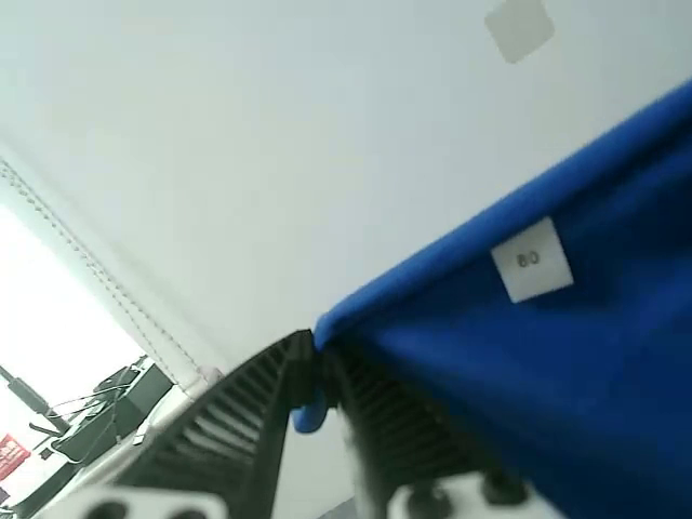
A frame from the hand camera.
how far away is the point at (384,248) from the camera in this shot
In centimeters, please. 53.9 cm
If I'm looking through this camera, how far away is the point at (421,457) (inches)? 3.4 in
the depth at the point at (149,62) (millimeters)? 512 mm
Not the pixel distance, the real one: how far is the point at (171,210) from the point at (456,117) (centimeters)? 32.8 cm
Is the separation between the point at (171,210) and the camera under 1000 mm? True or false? true
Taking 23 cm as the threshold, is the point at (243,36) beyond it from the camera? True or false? true
